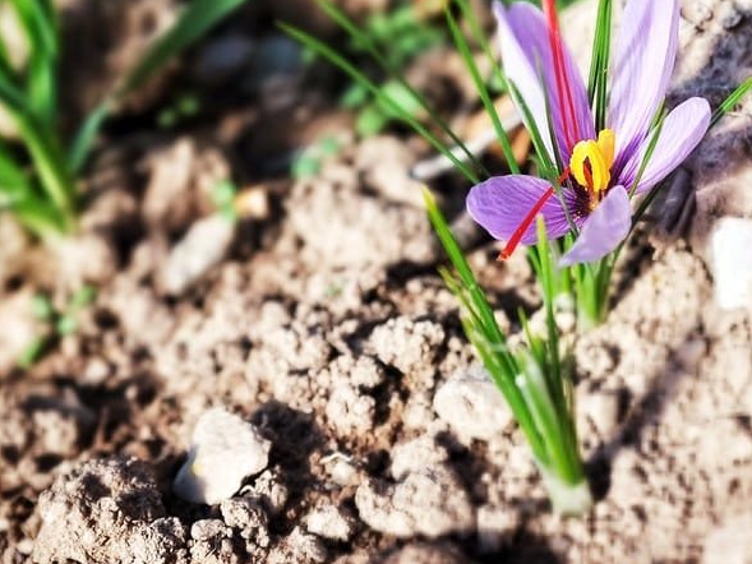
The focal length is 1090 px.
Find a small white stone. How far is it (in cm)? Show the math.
Location: (220, 458)
Edges: (188, 500), (248, 423)
Size in pixels = √((248 - 188)² + (500 - 423)²) = 98 px
Physical size ≈ 1.5 cm
Distance = focal length · physical size / size in pixels = 1090 · 1.5 / 98 = 16.7 cm
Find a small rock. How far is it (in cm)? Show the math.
Location: (418, 505)
Edges: (356, 507), (470, 504)
Size in pixels = √((470 - 356)² + (507 - 504)²) = 114 px
Physical size ≈ 1.6 cm
Distance = focal length · physical size / size in pixels = 1090 · 1.6 / 114 = 15.3 cm
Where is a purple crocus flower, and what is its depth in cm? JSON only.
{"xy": [576, 129], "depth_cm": 16.2}
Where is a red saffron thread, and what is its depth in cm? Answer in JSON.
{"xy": [558, 47], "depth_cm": 15.6}
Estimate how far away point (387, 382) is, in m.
0.17
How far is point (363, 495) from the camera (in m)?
0.16
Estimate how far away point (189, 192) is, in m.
0.23
